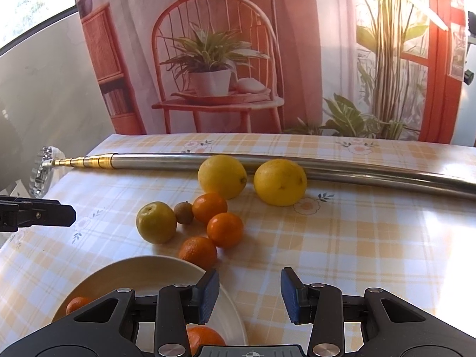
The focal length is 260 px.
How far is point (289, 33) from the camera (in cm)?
55.0
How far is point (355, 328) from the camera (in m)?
0.19
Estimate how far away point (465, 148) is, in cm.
36.6
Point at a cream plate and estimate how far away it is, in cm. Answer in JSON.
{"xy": [145, 274], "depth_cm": 23.9}
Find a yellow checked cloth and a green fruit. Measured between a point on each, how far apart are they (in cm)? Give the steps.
Yellow checked cloth: pixel (465, 262), depth ≈ 20.5 cm
Green fruit: pixel (155, 220), depth ≈ 26.6 cm
Difference in the image plane ≈ 33.0 cm
Depth difference = 26.6 - 20.5 = 6.1 cm
Straight-line distance = √(difference in the image plane² + depth difference²) = √(33.0² + 6.1²) = 33.6 cm
